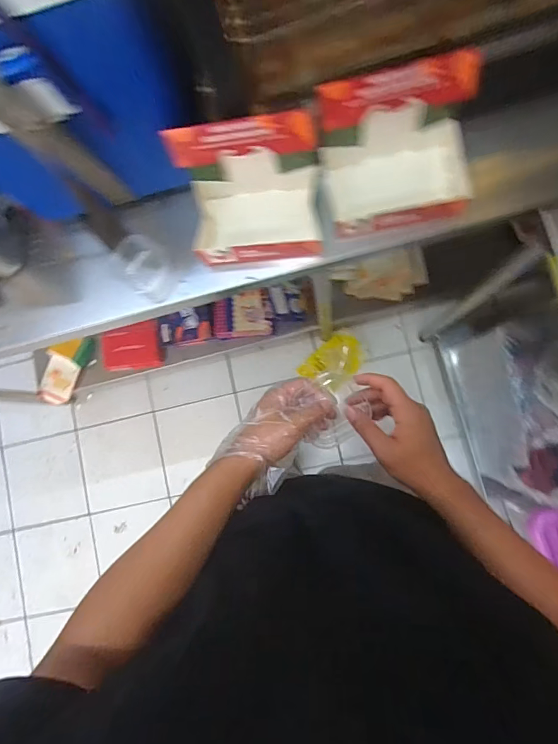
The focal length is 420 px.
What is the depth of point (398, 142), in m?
0.485
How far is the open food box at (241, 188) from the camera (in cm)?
57.3
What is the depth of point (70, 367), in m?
1.361
